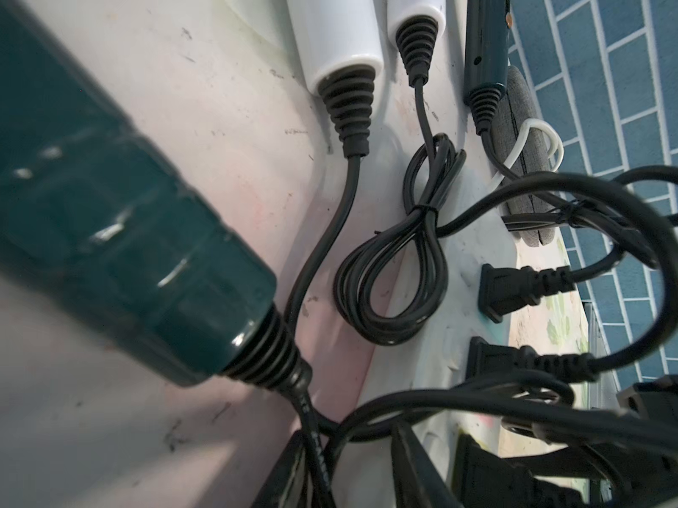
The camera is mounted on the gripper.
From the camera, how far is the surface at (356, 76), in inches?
4 in

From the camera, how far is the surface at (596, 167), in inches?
16 in

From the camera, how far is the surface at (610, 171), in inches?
16 in

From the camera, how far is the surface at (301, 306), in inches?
4 in

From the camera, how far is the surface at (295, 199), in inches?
4 in

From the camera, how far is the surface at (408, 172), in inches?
6 in

